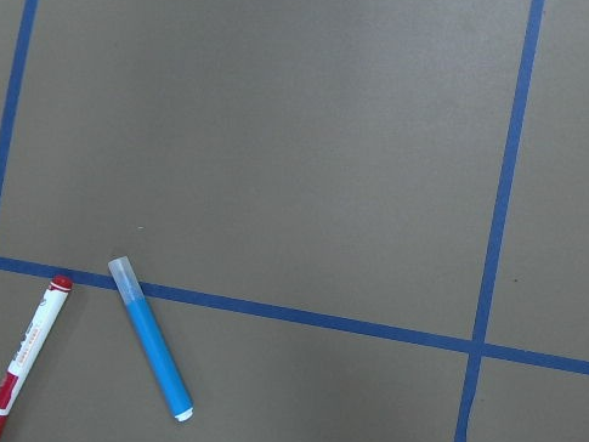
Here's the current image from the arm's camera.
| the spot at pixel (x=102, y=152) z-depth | 45.5 cm. |
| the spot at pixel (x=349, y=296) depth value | 43.7 cm. |
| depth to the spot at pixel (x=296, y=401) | 43.4 cm. |
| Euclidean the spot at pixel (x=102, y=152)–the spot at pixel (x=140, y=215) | 5.9 cm. |
